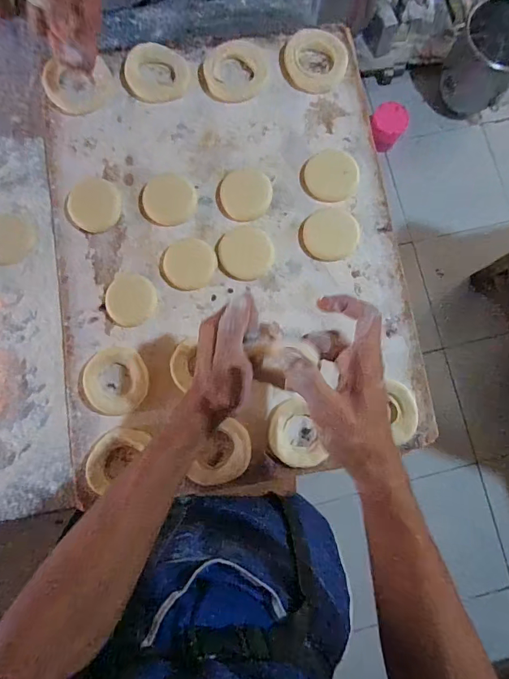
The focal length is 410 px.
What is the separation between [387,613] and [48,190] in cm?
57.3

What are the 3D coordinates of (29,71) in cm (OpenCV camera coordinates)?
(-30.1, -35.7, 54.3)

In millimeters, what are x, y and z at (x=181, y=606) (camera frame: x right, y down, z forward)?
(-65, 241, 367)

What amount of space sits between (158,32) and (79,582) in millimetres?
651

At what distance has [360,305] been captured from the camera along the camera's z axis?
1.046 feet

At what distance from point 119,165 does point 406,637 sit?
570 mm

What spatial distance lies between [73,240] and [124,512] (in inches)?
12.97

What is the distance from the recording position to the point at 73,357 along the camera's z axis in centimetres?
47.4

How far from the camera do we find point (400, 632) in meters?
0.307

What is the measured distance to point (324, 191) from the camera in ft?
1.690

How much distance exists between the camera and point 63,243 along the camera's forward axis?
0.497m

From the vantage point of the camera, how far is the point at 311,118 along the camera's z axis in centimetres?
53.3

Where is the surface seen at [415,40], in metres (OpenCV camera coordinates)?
(0.610, -1.133, 1.543)

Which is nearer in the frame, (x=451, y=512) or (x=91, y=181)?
(x=91, y=181)

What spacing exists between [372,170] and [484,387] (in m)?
1.083

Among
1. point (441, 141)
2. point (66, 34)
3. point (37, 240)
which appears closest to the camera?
point (66, 34)

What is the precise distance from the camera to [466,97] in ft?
5.142

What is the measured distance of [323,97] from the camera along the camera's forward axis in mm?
539

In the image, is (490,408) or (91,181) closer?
(91,181)

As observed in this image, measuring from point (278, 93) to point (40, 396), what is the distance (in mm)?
484

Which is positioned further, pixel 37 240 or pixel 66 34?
pixel 37 240

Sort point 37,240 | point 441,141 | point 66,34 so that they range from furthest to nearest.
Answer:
point 441,141 → point 37,240 → point 66,34

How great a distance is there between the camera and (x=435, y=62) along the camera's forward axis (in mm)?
1568
